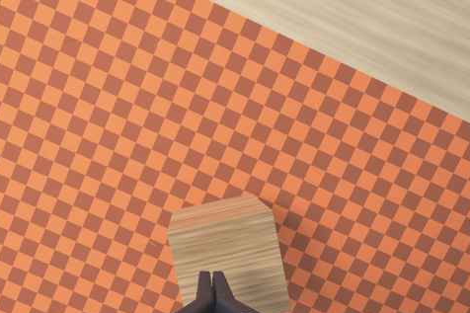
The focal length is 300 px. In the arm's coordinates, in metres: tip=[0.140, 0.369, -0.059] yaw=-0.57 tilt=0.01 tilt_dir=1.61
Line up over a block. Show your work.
Block: at (231, 250)
Spot straight below the gripper: (208, 268)
Offset right in the picture ≈ 0.012 m
Offset up in the picture ≈ 0.010 m
Picture right, in the arm's axes = (cos(yaw), sin(yaw)) = (cos(-0.57), sin(-0.57)) = (0.842, -0.540)
Picture up, in the arm's axes = (-sin(yaw), cos(yaw)) = (0.540, 0.842)
Move = offset right * picture right + offset up * picture up = 0.012 * (0.842, -0.540) + 0.010 * (0.540, 0.842) = (0.016, 0.002) m
New position = tip + move = (0.140, 0.369) + (0.016, 0.002) = (0.156, 0.371) m
Length of the move = sqrt(0.016^2 + 0.002^2) = 0.016 m
Already lined up (within 0.02 m)? 0.016 < 0.02, so yes
